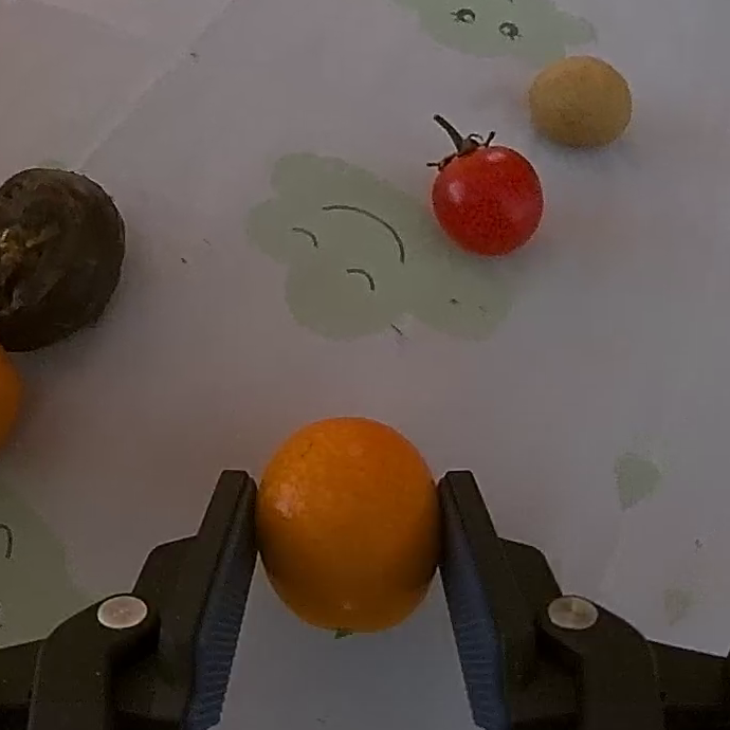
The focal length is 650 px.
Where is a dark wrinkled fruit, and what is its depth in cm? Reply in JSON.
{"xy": [38, 261], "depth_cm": 13.3}
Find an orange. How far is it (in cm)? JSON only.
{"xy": [349, 514], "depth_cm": 9.9}
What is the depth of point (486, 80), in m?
0.18
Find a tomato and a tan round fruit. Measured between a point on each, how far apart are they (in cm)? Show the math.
Tomato: at (485, 195), depth ≈ 14.1 cm
Tan round fruit: at (579, 99), depth ≈ 15.3 cm
Offset in the image plane ≈ 4.0 cm
Depth offset = 15.3 - 14.1 = 1.2 cm
Distance = √(offset in the image plane² + depth offset²) = √(4.0² + 1.2²) = 4.2 cm
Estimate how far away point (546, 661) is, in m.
0.07
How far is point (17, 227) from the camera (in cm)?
13.5
